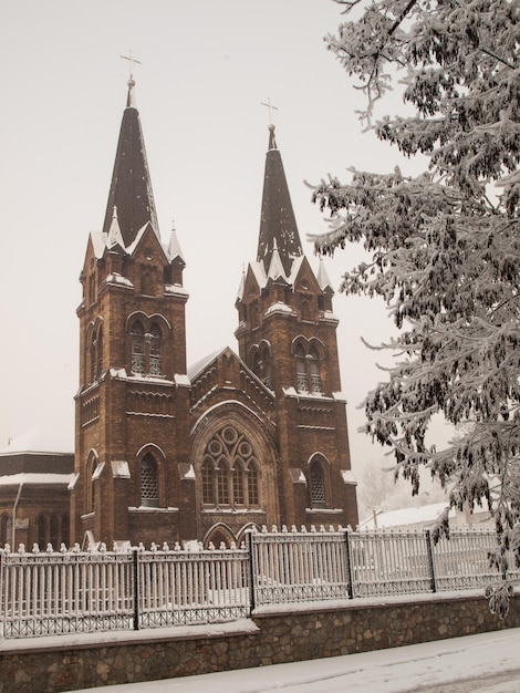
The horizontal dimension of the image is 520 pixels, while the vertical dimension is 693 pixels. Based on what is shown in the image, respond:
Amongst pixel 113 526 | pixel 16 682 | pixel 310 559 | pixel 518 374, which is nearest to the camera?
pixel 518 374

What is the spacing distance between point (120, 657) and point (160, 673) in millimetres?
724

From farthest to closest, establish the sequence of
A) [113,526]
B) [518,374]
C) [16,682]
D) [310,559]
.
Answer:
[113,526], [310,559], [16,682], [518,374]

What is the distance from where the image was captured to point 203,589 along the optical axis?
43.7 ft

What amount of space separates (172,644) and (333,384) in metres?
25.4

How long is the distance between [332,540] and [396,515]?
60.5 m

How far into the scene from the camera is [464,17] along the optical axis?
7035mm

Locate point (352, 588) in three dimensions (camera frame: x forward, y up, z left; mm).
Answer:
(14711, -4623, -1767)

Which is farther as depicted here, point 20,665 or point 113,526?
point 113,526

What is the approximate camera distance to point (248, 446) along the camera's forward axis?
1339 inches

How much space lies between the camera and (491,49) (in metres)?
7.41

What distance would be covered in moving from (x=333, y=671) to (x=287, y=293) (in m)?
26.5

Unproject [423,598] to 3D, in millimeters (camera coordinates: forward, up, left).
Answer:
(15164, -4962, -3217)

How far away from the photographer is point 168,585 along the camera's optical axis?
13.1 meters

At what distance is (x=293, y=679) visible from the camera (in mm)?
11297

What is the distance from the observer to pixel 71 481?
34.0 metres

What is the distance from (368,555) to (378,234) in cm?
911

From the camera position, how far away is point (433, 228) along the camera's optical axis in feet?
22.5

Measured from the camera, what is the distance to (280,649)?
1319 centimetres

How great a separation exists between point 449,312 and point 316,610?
26.7ft

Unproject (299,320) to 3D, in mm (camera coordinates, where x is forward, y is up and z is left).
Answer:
(37125, 1255, -1895)

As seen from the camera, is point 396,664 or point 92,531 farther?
point 92,531

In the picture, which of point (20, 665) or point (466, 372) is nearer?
point (466, 372)
